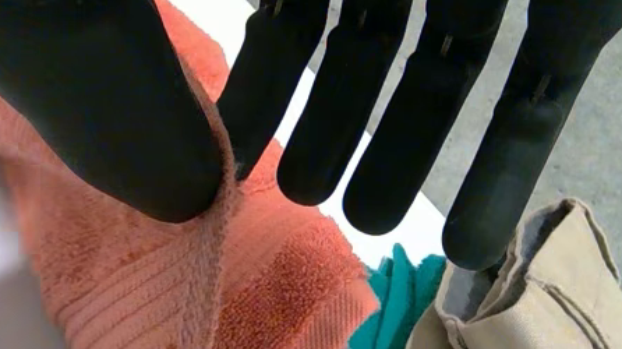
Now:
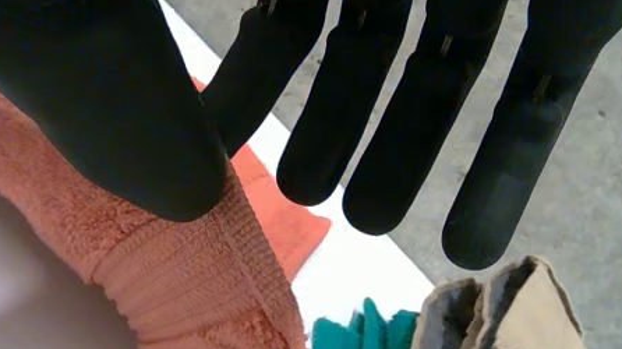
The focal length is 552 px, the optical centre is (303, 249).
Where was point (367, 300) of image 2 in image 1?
[396, 245]
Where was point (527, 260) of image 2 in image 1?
[564, 203]
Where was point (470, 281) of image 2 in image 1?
hidden
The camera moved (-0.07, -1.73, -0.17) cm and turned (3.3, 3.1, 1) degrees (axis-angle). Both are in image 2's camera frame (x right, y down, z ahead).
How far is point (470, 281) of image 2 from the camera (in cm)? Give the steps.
Same point in image 1: hidden, so can't triangulate
Depth by eye ~ 36.6 cm
